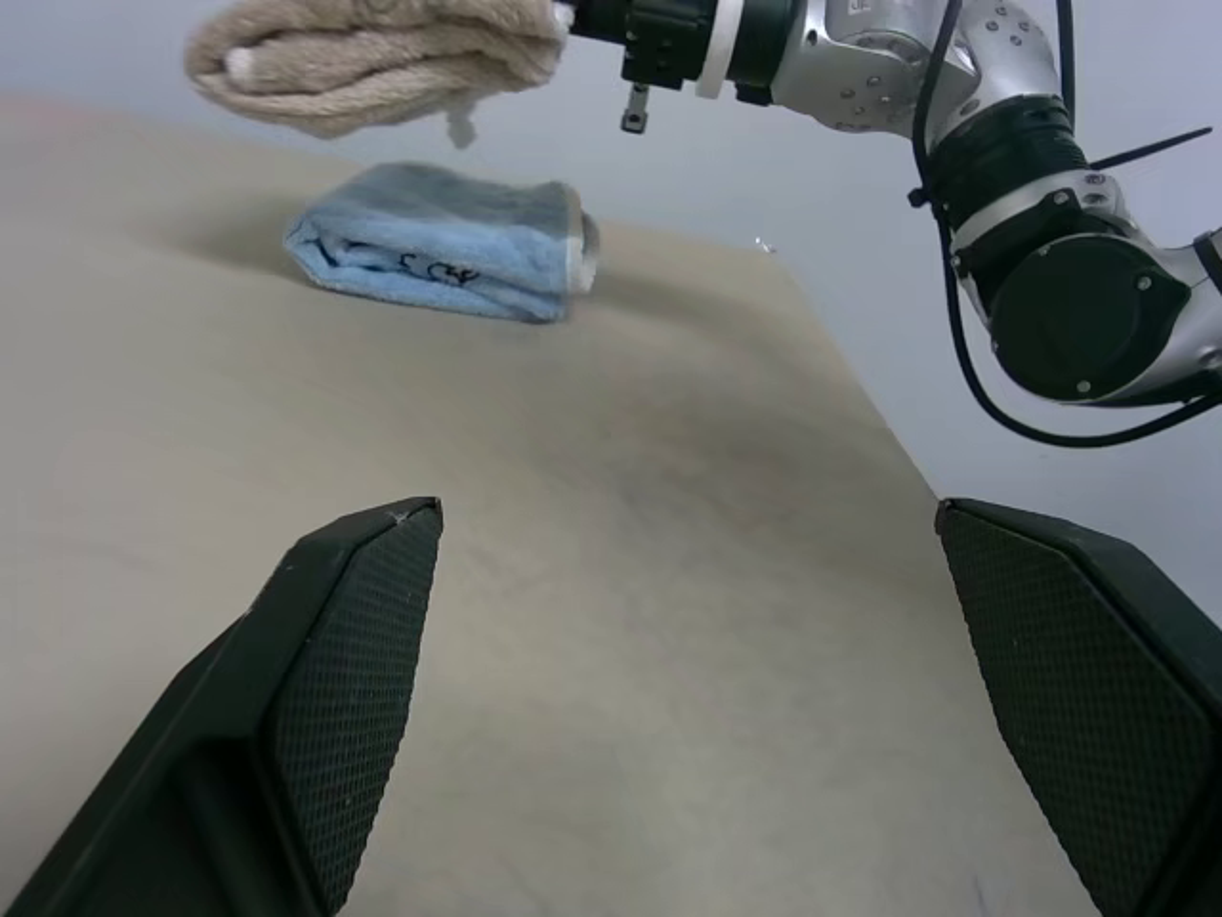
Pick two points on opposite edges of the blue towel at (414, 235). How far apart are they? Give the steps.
Real size: about 16.4 cm
Edges: (297, 220), (596, 259)
Apparent size = sqrt((596 - 297)^2 + (259 - 220)^2) = 302 px
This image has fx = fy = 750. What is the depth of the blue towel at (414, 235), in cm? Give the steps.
Depth = focal length * real size / apparent size = 750 * 16.4 / 302 = 40.7 cm
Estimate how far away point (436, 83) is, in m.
0.328
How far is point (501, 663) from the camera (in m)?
0.198
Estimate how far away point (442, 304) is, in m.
0.410
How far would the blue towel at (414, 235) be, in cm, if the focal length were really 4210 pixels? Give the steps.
Depth = focal length * real size / apparent size = 4210 * 16.4 / 302 = 228.6 cm
